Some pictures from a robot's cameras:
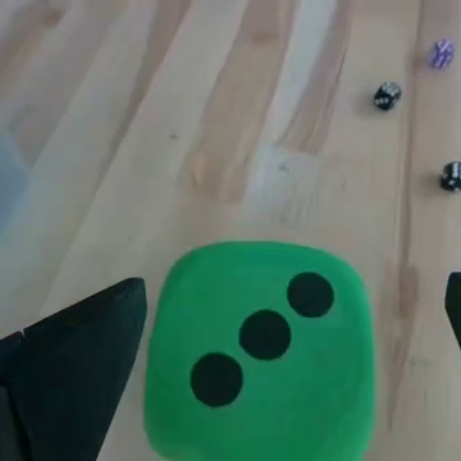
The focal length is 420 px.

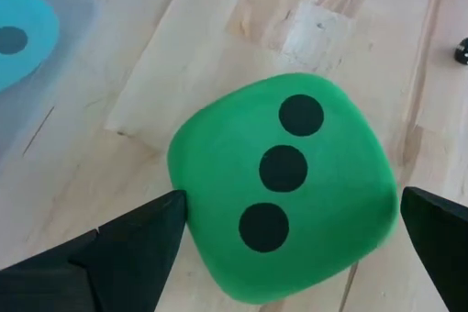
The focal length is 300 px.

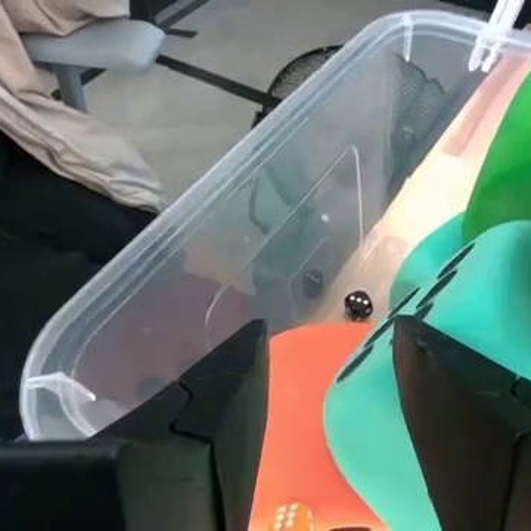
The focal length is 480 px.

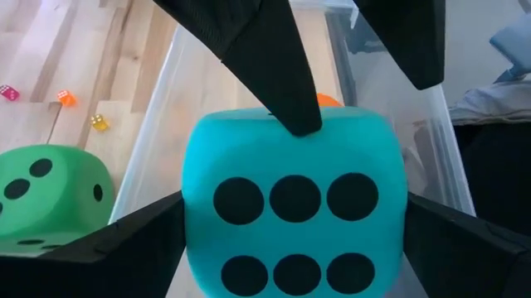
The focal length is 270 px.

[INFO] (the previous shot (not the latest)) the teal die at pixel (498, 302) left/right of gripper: right
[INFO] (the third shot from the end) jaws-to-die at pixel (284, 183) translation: 7 mm left, 9 mm up, 1 mm forward
